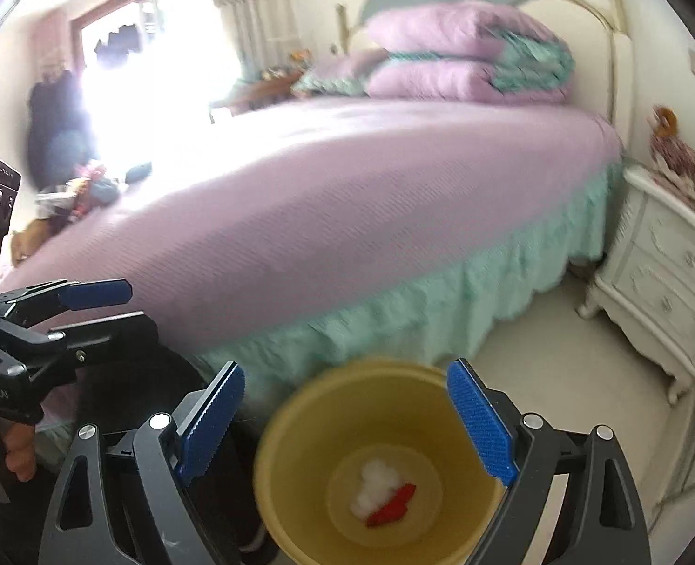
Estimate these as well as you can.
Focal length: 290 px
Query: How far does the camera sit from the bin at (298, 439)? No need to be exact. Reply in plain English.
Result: Estimated at 33 cm.
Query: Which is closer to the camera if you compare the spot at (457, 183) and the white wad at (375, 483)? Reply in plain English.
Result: That's the spot at (457, 183).
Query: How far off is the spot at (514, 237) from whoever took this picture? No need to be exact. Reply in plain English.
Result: About 41 cm from the camera.
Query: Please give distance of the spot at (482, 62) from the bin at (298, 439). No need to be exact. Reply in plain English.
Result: That's roughly 83 cm.
